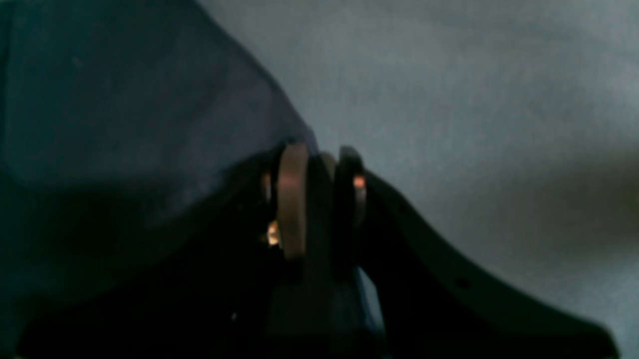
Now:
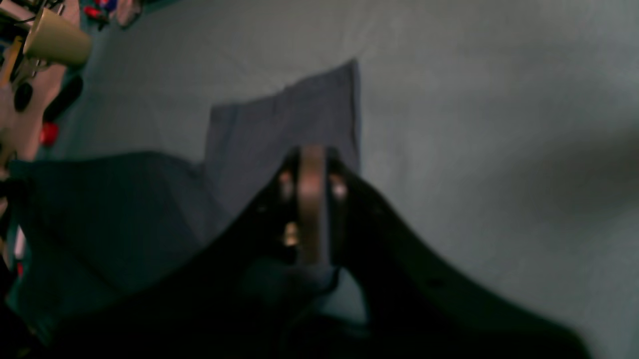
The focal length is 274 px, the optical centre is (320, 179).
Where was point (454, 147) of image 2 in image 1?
[365, 154]
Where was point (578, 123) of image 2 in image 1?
[516, 135]
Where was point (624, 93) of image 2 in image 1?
[568, 102]
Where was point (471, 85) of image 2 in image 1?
[392, 62]
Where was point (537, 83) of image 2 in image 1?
[474, 72]
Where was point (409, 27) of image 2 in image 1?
out of view
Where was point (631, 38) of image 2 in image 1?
[582, 28]
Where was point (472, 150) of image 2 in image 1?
[388, 160]
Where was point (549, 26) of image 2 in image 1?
out of view
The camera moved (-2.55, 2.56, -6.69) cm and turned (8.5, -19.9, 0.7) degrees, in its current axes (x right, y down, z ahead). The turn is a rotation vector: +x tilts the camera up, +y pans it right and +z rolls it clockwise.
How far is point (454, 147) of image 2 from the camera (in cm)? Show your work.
Same point in image 1: (365, 154)
Lens distortion: small
Without the rotation = (365, 154) rotated by (-8.5, 19.9, -0.7) degrees = (473, 193)
Disparity in y = 193 - 147 = 46 px
Pixels from centre = 193 - 179 = 14 px
Depth = (focal length * move down - pixels from centre * move ahead) / disparity = (274 * 2.56 - 14 * (-6.69)) / 46 = (701.44 - (-93.66)) / 46 = 795.1 / 46 = 17.3 cm
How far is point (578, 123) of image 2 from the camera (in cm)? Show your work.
Same point in image 1: (516, 135)
Lens distortion: small
Without the rotation = (516, 135) rotated by (-8.5, 19.9, -0.7) degrees = (711, 163)
Disparity in x = 711 - 578 = 133 px
Pixels from centre = 711 - 320 = 391 px
Depth = (focal length * move right - pixels from centre * move ahead) / disparity = (274 * (-2.55) - 391 * (-6.69)) / 133 = (-698.7 - (-2615.79)) / 133 = 1917.09 / 133 = 14.4 cm
